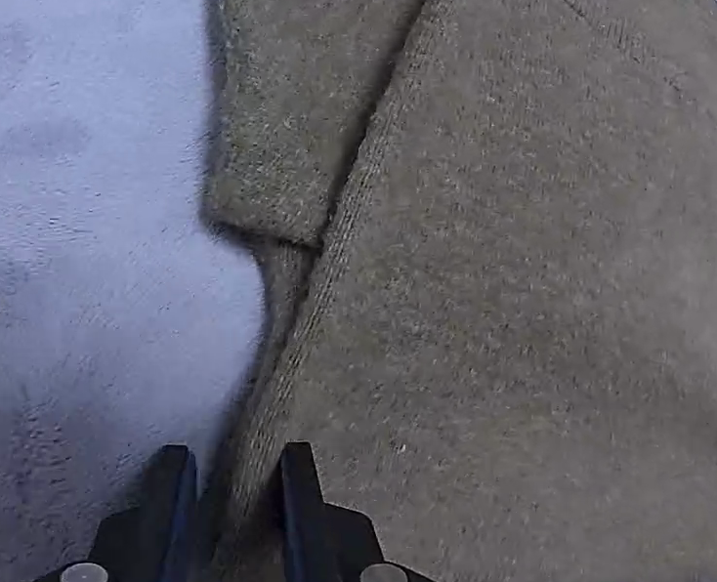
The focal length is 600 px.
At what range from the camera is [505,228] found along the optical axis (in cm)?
16.1

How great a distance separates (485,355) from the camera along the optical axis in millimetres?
155

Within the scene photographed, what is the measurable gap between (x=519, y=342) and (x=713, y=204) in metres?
0.143

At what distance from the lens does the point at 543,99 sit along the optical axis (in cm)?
17.7

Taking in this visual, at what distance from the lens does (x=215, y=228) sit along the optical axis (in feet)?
0.434

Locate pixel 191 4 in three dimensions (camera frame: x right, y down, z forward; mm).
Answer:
(-38, -71, 133)

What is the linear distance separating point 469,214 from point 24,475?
0.402 ft

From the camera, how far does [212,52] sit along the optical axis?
135 mm

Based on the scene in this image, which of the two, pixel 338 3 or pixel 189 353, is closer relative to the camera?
pixel 189 353

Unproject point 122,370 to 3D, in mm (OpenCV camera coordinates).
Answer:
(-49, 17, 118)

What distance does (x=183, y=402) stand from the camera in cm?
12.3

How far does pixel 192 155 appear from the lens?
13.1 centimetres

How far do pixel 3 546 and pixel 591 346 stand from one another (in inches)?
6.51

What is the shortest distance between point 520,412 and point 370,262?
0.062 meters

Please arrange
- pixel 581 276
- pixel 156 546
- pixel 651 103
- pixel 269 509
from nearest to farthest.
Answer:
pixel 156 546
pixel 269 509
pixel 581 276
pixel 651 103

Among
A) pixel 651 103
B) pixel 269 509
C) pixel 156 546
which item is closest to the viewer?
pixel 156 546

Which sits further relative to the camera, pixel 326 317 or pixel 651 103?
pixel 651 103

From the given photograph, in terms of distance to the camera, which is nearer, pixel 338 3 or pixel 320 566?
pixel 320 566

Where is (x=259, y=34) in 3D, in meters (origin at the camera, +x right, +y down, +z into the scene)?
(-0.022, -0.063, 0.139)

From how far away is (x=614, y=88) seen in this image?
0.197m

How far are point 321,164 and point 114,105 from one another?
5.0 cm

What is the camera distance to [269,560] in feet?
0.402

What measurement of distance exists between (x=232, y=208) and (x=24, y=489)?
0.076m
